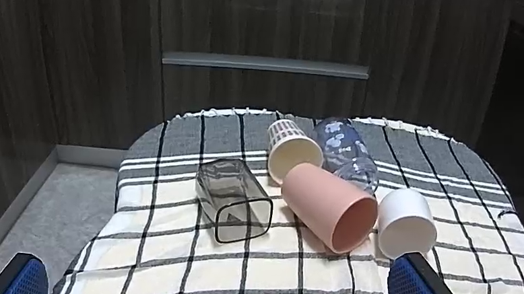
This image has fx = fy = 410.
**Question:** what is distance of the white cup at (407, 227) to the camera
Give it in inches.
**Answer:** Depth: 16 inches.

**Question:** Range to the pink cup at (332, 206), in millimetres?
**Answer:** 413 millimetres, roughly.

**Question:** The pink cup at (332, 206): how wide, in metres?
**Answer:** Approximately 0.07 metres.

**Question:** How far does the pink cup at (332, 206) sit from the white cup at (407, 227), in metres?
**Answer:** I get 0.09 metres.

